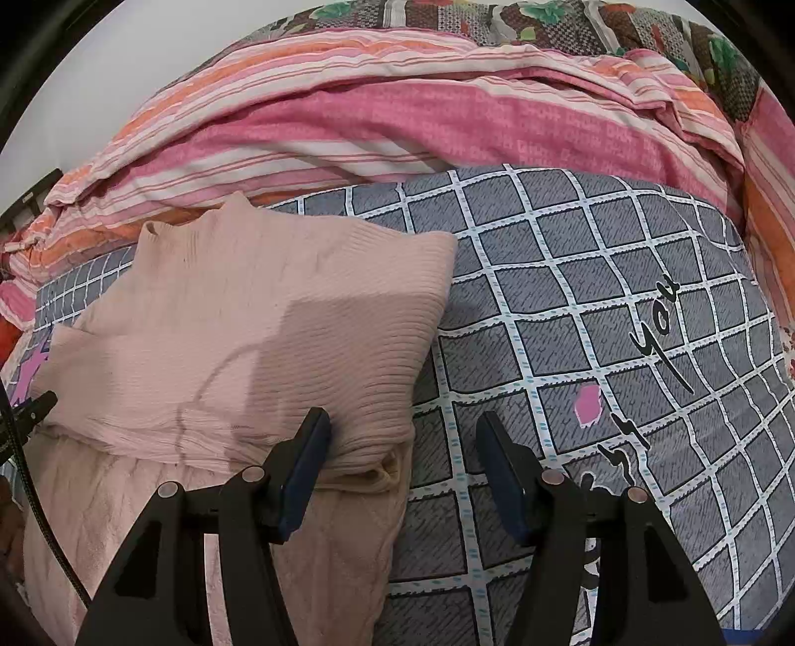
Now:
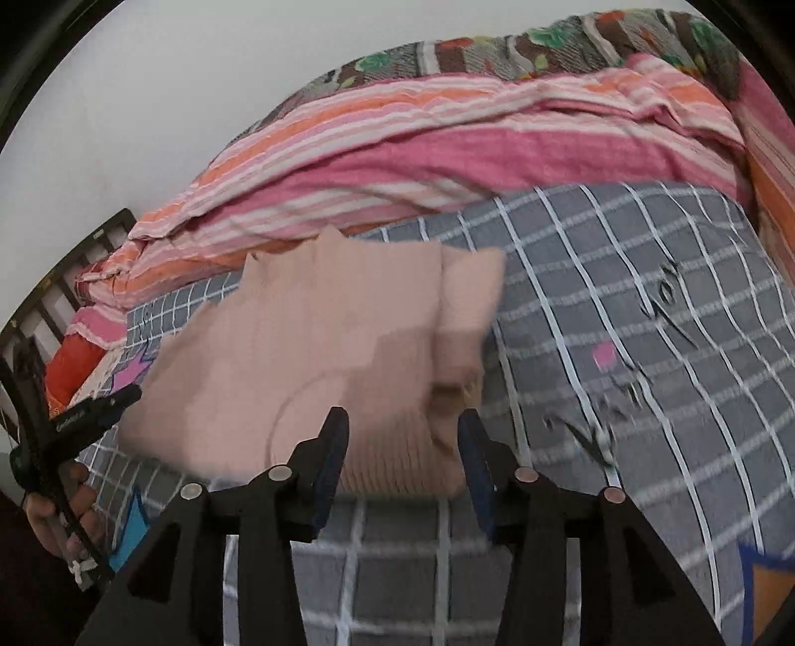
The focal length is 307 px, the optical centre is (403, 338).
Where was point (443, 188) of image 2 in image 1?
[384, 152]
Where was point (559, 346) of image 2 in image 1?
[526, 384]
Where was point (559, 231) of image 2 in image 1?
[531, 222]
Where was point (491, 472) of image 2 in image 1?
on the gripper
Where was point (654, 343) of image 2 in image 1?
[646, 385]
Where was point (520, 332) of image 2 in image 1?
[473, 359]
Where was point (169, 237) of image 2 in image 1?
[79, 203]
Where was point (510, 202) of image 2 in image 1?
[469, 177]
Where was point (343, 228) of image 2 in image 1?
[254, 196]
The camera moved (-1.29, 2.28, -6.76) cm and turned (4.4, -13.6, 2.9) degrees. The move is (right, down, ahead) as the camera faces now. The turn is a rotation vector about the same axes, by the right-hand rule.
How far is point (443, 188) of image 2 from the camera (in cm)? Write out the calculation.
Match in image 1: (384, 152)
Lens distortion: too large to triangulate
Depth by eye ≈ 29.1 cm
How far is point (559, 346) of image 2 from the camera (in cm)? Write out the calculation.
Match in image 1: (526, 384)
Lens distortion: too large to triangulate
Depth by eye ≈ 18.2 cm
